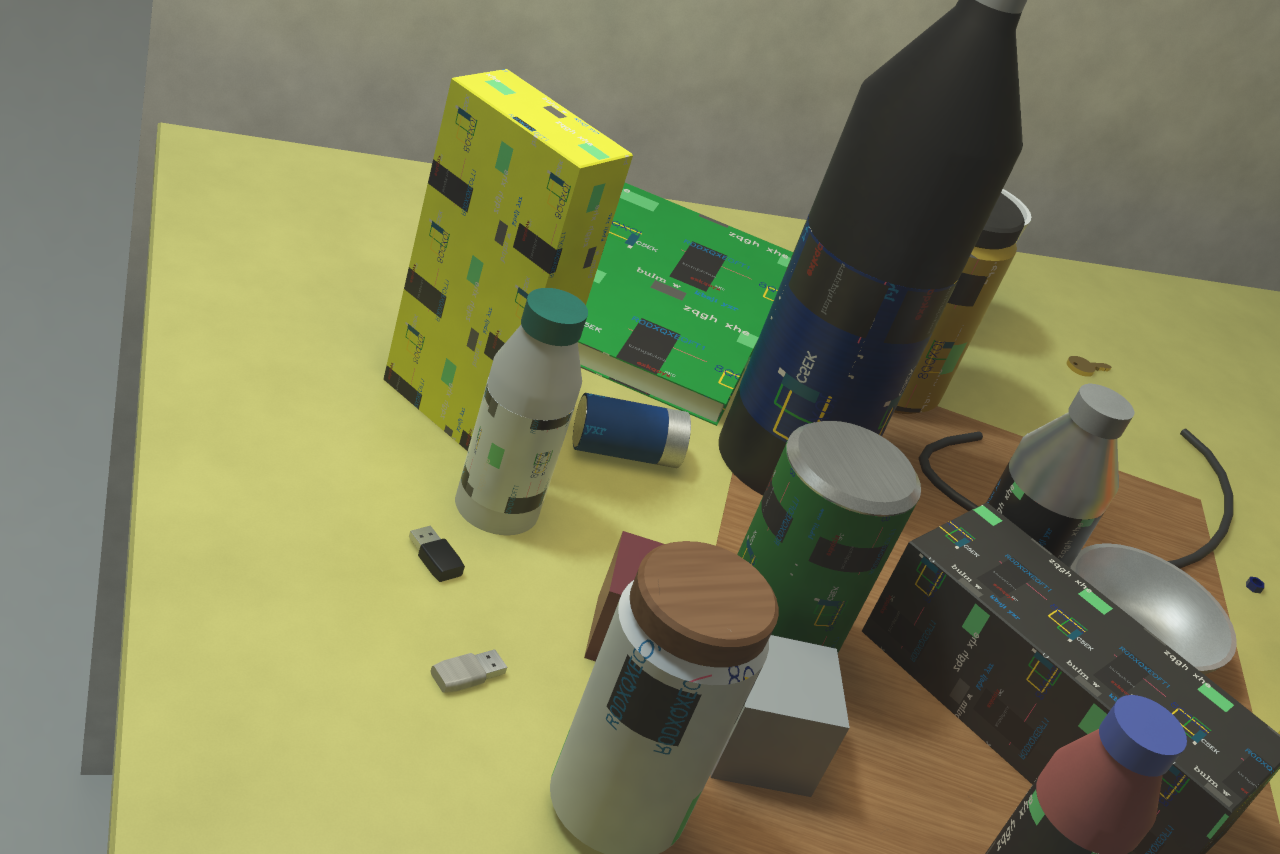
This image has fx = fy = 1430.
**Question:** Can you tell if the book at 678,304 is closer to the camera than the plug at 467,670?
**Answer:** nope

**Question:** depth of the battery at 631,430
Give it in inches.
**Answer:** Maybe 32 inches.

**Question:** Work out how far the plug at 467,670 is from the can at 829,526. Give it in inches.
**Answer:** Estimated: 7 inches.

**Question:** Is the camera closer to the spot at 233,79 than to the spot at 222,372?
**Answer:** nope

**Question:** If I'm looking through this camera, how far away is the spot at 701,338 (inches)?
**Answer:** That's 36 inches.

**Question:** the can at 829,526 further than 16 inches from cam
**Answer:** yep

**Question:** From the camera's point of view, is the spot at 69,209 or the spot at 974,142 farther away?
**Answer:** The spot at 69,209, I'd say.

